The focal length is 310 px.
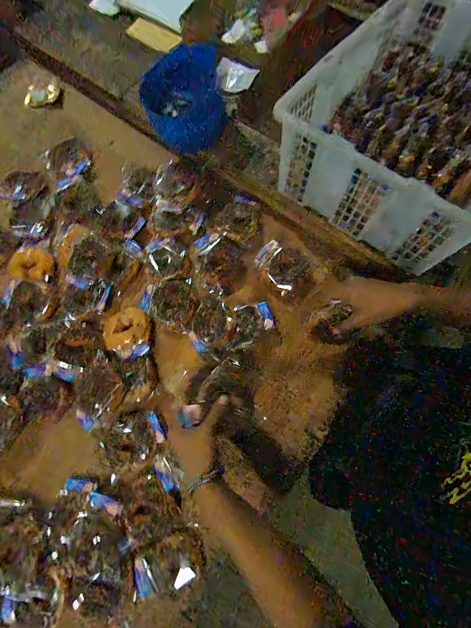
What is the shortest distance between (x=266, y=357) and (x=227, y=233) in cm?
25.9

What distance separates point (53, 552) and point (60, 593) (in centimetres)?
5.6

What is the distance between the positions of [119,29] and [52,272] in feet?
2.157

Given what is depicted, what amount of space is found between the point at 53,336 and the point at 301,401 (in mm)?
472

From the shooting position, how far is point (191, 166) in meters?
0.657

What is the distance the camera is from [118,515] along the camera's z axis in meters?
0.497

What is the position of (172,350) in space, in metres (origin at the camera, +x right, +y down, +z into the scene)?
(-0.120, 0.069, 0.593)

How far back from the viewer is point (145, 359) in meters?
0.578

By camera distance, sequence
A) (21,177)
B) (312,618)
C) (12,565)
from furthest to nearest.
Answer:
1. (21,177)
2. (12,565)
3. (312,618)

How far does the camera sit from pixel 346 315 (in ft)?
1.676

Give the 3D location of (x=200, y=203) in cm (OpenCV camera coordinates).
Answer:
(-7.4, -23.0, 65.1)

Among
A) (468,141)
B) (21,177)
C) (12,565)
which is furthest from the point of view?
(21,177)

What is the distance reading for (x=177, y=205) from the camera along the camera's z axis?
0.647 meters

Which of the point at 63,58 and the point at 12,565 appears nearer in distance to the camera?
the point at 12,565

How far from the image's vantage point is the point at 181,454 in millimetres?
536

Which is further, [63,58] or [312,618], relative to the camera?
[63,58]

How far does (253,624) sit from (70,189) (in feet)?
2.674

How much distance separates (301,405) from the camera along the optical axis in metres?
0.544

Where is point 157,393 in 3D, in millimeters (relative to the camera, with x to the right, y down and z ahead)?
(-142, 145, 569)

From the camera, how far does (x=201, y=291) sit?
60.7 cm

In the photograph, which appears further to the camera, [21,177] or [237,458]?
[21,177]

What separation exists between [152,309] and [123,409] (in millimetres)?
189

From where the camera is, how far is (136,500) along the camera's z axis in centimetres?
50.4
